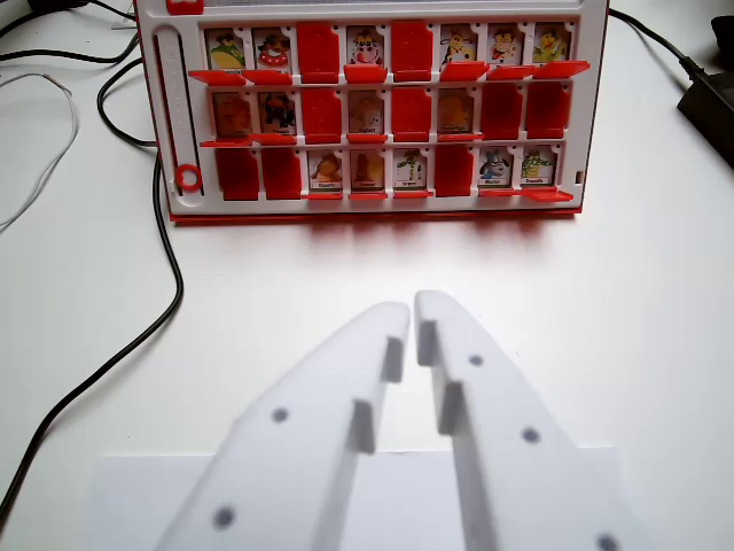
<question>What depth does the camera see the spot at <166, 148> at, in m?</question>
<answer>Approximately 0.287m.</answer>
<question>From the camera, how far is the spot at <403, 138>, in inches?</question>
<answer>Approximately 11.1in.</answer>
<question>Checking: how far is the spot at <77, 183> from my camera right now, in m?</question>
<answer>Estimated at 0.331m.</answer>
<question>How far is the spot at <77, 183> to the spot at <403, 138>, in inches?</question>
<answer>Just about 10.7in.</answer>
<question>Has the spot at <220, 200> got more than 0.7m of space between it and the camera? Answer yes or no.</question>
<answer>no</answer>
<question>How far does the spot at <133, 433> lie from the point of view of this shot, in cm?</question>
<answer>23.2cm from the camera.</answer>
